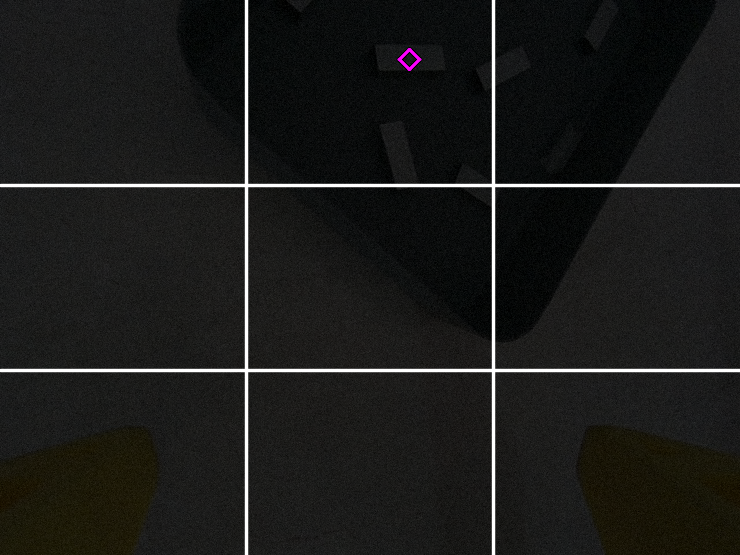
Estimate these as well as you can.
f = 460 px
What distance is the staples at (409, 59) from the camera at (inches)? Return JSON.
{"result_in": 8.4}
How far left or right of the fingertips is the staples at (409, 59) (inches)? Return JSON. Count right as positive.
{"right_in": 0.8}
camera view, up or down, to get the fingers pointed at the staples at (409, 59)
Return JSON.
{"result": "up"}
